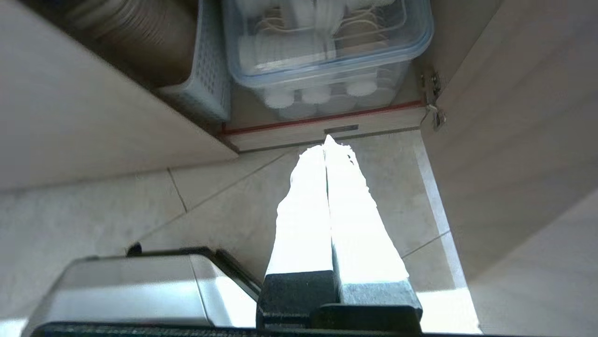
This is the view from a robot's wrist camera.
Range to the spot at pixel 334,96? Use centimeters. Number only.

57

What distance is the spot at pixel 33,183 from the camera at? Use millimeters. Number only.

742

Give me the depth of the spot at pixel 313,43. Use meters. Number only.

0.46

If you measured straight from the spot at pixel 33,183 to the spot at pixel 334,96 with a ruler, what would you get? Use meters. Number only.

0.78

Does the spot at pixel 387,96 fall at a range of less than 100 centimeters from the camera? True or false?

true

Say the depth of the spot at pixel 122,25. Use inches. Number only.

16

